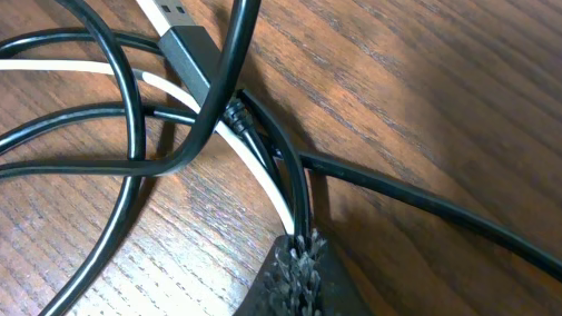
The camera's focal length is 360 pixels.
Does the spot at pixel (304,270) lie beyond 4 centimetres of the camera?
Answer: yes
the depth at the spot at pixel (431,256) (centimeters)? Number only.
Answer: 9.7
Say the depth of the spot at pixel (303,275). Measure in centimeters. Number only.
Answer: 8.1
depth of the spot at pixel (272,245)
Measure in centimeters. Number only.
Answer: 10.0
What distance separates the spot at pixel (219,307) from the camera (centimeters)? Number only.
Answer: 10.0
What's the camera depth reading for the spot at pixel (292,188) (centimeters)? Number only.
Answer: 10.4
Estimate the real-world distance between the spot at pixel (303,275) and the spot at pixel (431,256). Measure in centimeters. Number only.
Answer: 3.9
